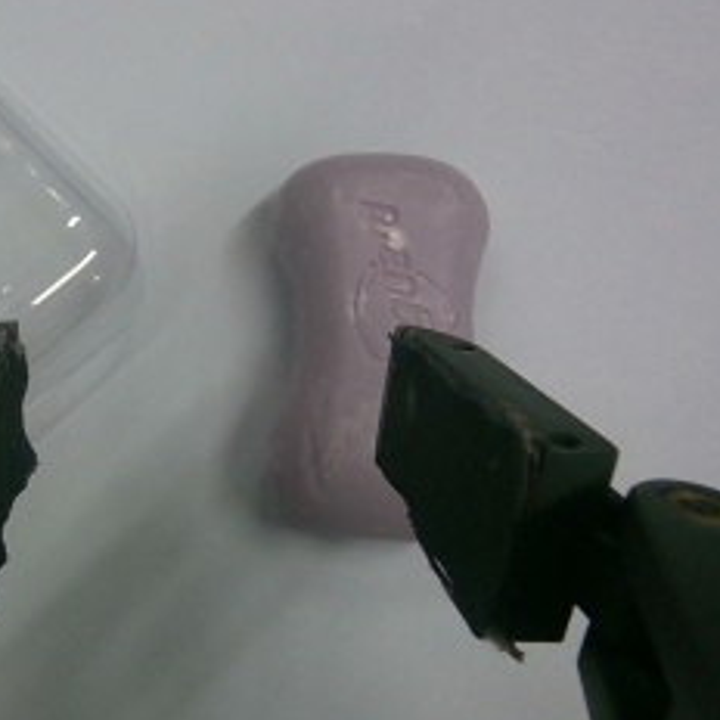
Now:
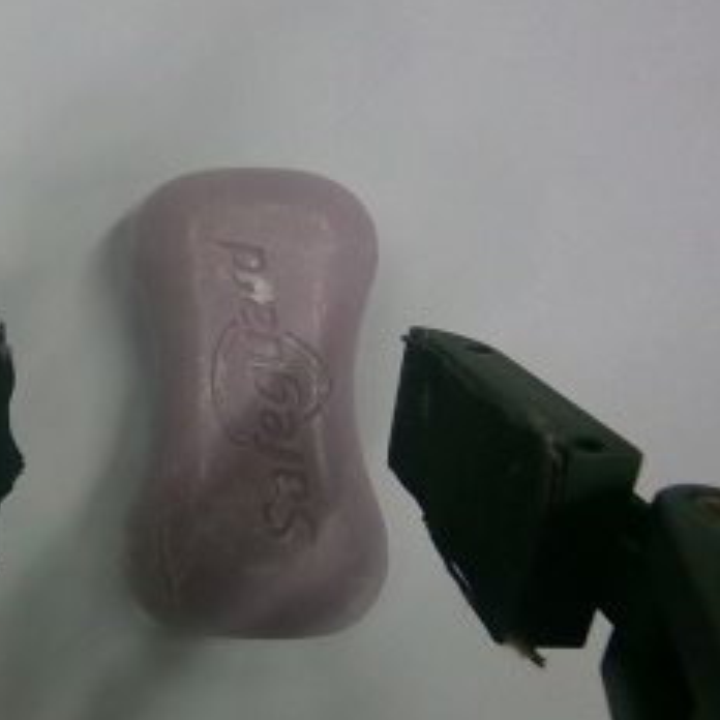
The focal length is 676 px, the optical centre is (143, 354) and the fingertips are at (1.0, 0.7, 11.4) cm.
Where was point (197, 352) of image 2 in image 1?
[341, 286]
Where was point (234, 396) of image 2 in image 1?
[376, 321]
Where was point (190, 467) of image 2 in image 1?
[338, 379]
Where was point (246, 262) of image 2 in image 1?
[383, 216]
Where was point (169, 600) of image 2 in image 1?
[317, 493]
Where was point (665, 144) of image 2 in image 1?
out of view
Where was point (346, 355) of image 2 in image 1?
[468, 297]
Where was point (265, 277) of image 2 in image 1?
[399, 229]
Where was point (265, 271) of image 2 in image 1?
[399, 224]
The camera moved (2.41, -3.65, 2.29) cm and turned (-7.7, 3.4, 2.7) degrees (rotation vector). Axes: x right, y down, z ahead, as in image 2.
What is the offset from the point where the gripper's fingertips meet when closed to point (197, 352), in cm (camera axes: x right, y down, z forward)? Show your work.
Match in image 1: (341, 286)
Lens distortion: small
Without the rotation = (341, 286) rotated by (7.7, -3.4, -2.7) degrees = (297, 186)
Disparity in y = 186 - 352 = -166 px
Pixels from centre = 186 - 354 = -168 px
Depth = (focal length × move down - pixels from centre × move ahead) / disparity = (676 × (-3.65) - (-168) × 2.29) / (-166) = (-2467.4 - (-384.72)) / (-166) = -2082.68 / (-166) = 12.5 cm
Right of the camera = (x - centre x) × depth / focal length = (197 - 143) × 12.5 / 676 = 1.0 cm
Down from the camera = (y - centre y) × depth / focal length = (352 - 354) × 12.5 / 676 = 0.0 cm
Offset = (right, down, depth) - fingertips = (1.0, 0.0, 12.5) - (1.0, 0.7, 11.4) = (0.0, -0.7, 1.1) cm
Between the fingers? maybe
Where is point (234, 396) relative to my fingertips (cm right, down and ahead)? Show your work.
Match in image 1: (376, 321)
Lens distortion: small
Without the rotation = (376, 321) rotated by (7.7, -3.4, -2.7) degrees = (331, 220)
Disparity in y = 220 - 396 = -176 px
Pixels from centre = 220 - 354 = -134 px
Depth = (focal length × move down - pixels from centre × move ahead) / disparity = (676 × (-3.65) - (-134) × 2.29) / (-176) = (-2467.4 - (-306.86)) / (-176) = -2160.54 / (-176) = 12.3 cm
Right of the camera = (x - centre x) × depth / focal length = (234 - 143) × 12.3 / 676 = 1.7 cm
Down from the camera = (y - centre y) × depth / focal length = (396 - 354) × 12.3 / 676 = 0.8 cm
Offset = (right, down, depth) - fingertips = (1.7, 0.8, 12.3) - (1.0, 0.7, 11.4) = (0.7, 0.1, 0.9) cm
Between the fingers? maybe
